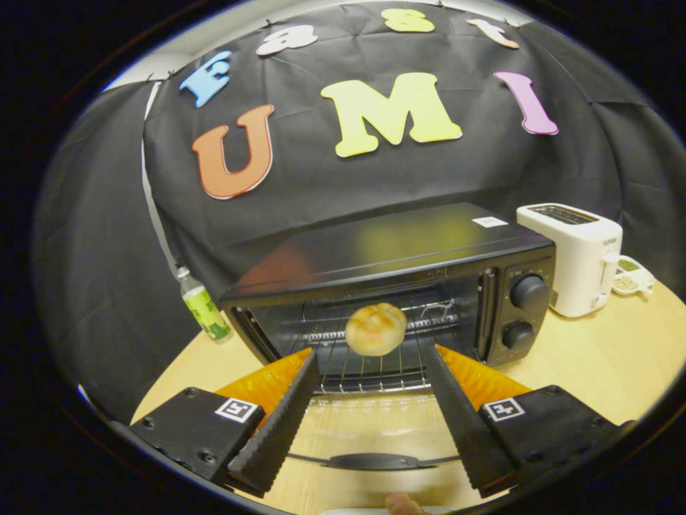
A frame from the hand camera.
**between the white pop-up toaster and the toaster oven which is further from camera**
white pop-up toaster

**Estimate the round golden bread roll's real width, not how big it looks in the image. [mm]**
64

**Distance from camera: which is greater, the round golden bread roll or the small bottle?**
small bottle

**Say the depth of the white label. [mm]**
228

